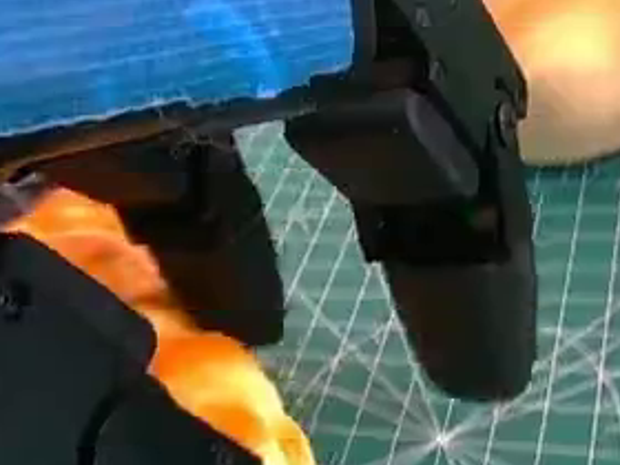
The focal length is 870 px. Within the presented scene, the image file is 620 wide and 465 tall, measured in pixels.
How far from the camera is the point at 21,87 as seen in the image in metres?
0.06

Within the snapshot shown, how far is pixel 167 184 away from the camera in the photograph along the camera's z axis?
146mm

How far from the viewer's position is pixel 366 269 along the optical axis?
21.4 cm

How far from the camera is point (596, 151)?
0.691 feet

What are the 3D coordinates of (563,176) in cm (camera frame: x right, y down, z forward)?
(6.4, -1.4, 21.6)

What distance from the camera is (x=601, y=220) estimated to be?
201mm

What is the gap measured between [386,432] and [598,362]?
0.148 feet

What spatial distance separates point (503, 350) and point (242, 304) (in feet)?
0.16

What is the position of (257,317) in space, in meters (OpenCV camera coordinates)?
(-0.010, 0.016, 0.164)

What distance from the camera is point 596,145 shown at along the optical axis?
20.9cm

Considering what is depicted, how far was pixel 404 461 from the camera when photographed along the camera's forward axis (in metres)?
0.17

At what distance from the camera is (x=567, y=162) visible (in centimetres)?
21.6

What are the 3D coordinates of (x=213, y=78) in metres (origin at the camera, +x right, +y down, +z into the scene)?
(-0.008, -0.013, 0.074)

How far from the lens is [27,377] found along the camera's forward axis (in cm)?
8.5
